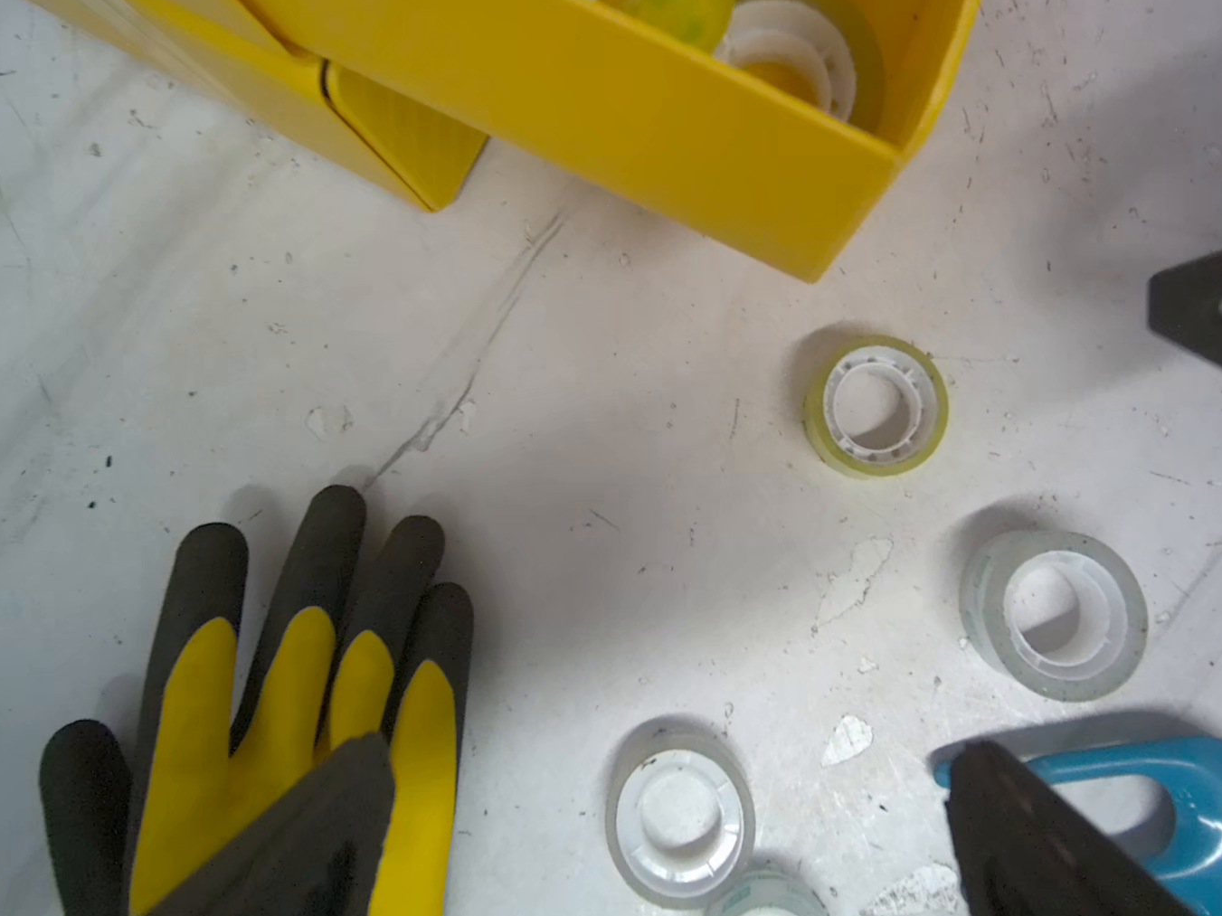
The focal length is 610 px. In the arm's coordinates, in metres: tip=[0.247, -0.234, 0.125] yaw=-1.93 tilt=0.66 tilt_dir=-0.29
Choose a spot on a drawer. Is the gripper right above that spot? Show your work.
Drawer: pixel (621, 101)
Spot straight below the gripper: (695, 660)
Gap right in the image ≈ -0.008 m
Gap up in the image ≈ 0.102 m
Image right, in the arm's axes = (cos(yaw), sin(yaw)) = (cos(-1.93), sin(-1.93)) = (-0.352, -0.936)
Image up, in the arm's axes = (-sin(yaw), cos(yaw)) = (0.936, -0.352)
Move = gap right × image right + gap up × image up = -0.008 × (-0.352, -0.936) + 0.102 × (0.936, -0.352) = (0.098, -0.028) m
Target = tip + move = (0.247, -0.234) + (0.098, -0.028) = (0.345, -0.262) m
Distance to move = √(0.098² + (-0.028)²) = 0.102 m
Lined up (within 0.02 m)? 0.102 ≥ 0.02, so no
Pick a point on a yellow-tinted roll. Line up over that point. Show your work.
Yellow-tinted roll: pixel (876, 404)
Spot straight below the gripper: (695, 660)
Gap right in the image ≈ 0.063 m
Gap up in the image ≈ 0.078 m
Image right, in the arm's axes = (cos(yaw), sin(yaw)) = (cos(-1.93), sin(-1.93)) = (-0.352, -0.936)
Image up, in the arm's axes = (-sin(yaw), cos(yaw)) = (0.936, -0.352)
Move = gap right × image right + gap up × image up = 0.063 × (-0.352, -0.936) + 0.078 × (0.936, -0.352) = (0.051, -0.086) m
Target = tip + move = (0.247, -0.234) + (0.051, -0.086) = (0.298, -0.320) m
Distance to move = √(0.051² + (-0.086)²) = 0.100 m
Lined up before the move (within 0.02 m)? 0.100 ≥ 0.02, so no
